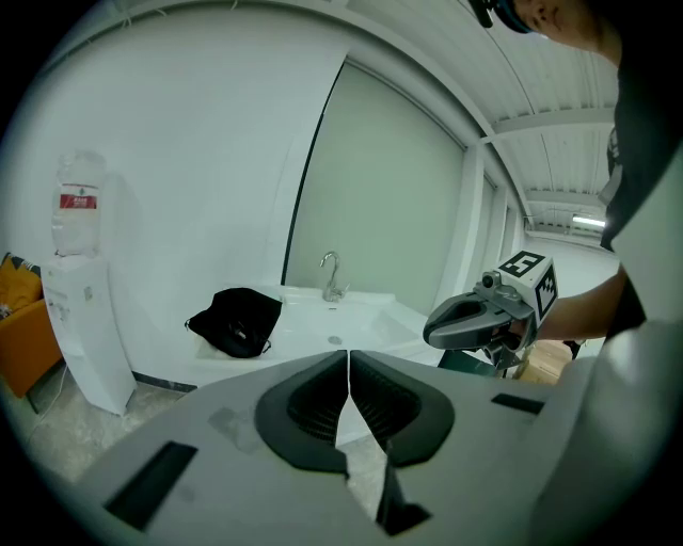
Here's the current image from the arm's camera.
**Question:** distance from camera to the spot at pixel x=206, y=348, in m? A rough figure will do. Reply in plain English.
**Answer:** The camera sees the spot at pixel x=206, y=348 at a depth of 0.29 m.

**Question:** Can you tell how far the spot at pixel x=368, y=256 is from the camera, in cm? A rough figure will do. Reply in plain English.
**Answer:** From the viewpoint of this photo, the spot at pixel x=368, y=256 is 111 cm away.

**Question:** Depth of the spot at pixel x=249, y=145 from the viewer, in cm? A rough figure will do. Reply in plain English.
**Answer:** From where the picture was taken, the spot at pixel x=249, y=145 is about 56 cm away.

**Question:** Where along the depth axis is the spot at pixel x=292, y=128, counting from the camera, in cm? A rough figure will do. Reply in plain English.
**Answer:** The spot at pixel x=292, y=128 has a depth from the camera of 61 cm.

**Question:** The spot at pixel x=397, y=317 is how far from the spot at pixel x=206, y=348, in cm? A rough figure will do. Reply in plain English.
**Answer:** Measured in 3D, the distance from the spot at pixel x=206, y=348 to the spot at pixel x=397, y=317 is 83 cm.

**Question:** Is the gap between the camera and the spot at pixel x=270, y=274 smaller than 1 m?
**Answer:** yes

